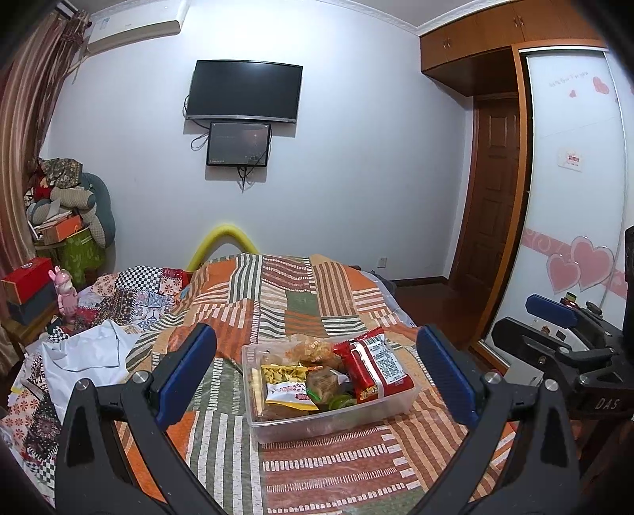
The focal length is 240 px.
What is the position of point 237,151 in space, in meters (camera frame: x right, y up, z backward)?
(-0.494, 0.644, -1.351)

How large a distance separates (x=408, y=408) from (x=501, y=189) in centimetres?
208.9

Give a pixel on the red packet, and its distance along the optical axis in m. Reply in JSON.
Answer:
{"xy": [377, 367], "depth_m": 0.318}

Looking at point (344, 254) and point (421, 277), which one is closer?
point (344, 254)

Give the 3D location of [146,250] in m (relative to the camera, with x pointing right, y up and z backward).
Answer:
(-1.206, 0.038, -1.412)

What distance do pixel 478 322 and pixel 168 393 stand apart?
7.342 feet

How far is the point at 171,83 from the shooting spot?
3.567ft

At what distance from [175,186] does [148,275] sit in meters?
0.737

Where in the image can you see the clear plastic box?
(277, 426)

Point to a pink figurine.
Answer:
[65,291]

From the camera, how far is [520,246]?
3.358 ft

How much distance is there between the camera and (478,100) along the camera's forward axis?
165.4cm

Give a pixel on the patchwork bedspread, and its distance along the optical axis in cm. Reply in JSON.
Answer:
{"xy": [277, 301], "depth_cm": 71.0}

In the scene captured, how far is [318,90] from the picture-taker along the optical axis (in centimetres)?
141.5

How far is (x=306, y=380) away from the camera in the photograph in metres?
0.307

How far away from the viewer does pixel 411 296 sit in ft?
6.783

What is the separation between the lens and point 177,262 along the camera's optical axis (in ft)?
4.990

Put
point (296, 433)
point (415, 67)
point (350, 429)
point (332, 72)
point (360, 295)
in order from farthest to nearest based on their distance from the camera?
point (415, 67)
point (332, 72)
point (360, 295)
point (350, 429)
point (296, 433)

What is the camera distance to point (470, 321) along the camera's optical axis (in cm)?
172.1

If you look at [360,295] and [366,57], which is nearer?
[360,295]

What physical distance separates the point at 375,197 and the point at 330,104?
2.588 feet
